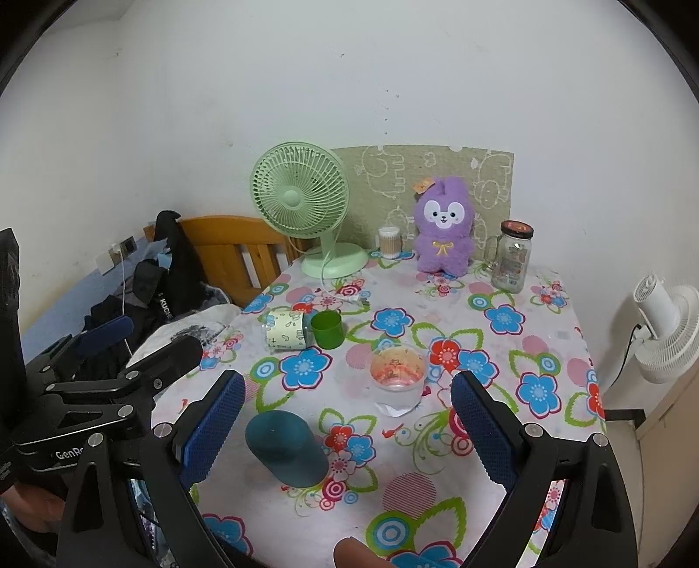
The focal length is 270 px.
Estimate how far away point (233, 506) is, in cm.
23.1
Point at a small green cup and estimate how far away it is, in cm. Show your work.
Pixel: (326, 324)
Edges: (323, 311), (332, 348)
Apparent span = √((332 − 323)² + (348 − 311)²) = 38 px
True span ≈ 6.6 cm
Depth = focal length × true span ÷ apparent span = 270 × 6.6 ÷ 38 = 46.9 cm
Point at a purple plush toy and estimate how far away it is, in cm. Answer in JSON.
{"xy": [445, 213], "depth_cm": 53.6}
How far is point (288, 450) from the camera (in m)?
0.200
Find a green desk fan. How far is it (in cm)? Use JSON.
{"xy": [299, 190], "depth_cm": 48.2}
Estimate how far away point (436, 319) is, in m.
0.472
